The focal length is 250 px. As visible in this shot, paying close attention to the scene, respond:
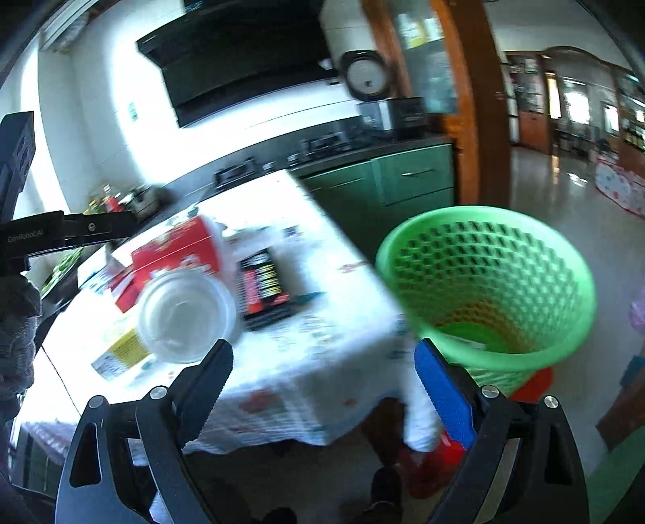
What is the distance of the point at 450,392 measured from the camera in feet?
0.234

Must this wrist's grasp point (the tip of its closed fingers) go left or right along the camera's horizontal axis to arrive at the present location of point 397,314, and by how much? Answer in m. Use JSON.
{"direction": "right", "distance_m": 0.059}

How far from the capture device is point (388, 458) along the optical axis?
0.561 meters

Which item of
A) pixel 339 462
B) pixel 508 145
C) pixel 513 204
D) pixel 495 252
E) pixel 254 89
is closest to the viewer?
pixel 495 252

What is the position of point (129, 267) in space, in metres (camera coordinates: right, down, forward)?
(-0.268, -0.010, 0.270)

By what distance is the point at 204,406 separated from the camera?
74 mm

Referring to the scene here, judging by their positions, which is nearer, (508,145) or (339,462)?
(339,462)

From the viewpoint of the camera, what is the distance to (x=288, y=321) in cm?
21.1

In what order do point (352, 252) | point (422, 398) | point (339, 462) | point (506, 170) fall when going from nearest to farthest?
point (422, 398)
point (352, 252)
point (339, 462)
point (506, 170)

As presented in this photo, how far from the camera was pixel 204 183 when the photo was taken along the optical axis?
4.009 feet

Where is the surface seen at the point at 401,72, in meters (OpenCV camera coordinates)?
(0.435, -1.095, 0.961)

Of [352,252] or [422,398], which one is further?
[352,252]

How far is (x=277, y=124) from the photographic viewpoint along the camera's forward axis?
116.1cm

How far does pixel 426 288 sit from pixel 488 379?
0.203m

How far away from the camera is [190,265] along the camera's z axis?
24.7 cm

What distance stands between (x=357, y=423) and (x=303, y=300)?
0.516 feet

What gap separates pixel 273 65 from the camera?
35.39 inches

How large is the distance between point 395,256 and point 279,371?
7.55 inches

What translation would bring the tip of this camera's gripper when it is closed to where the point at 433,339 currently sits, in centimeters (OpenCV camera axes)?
(8.6, 1.4, 4.5)

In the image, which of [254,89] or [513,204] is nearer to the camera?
[254,89]

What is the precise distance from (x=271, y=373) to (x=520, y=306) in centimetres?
38.3

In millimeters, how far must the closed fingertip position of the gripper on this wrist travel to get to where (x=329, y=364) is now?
56

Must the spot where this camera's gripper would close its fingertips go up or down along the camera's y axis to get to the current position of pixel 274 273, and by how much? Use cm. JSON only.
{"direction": "up", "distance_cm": 3.8}

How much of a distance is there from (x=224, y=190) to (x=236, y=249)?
0.658 meters

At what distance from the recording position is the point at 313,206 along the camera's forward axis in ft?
1.391

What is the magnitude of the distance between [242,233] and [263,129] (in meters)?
1.055

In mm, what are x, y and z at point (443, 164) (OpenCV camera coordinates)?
(540, -485, 925)
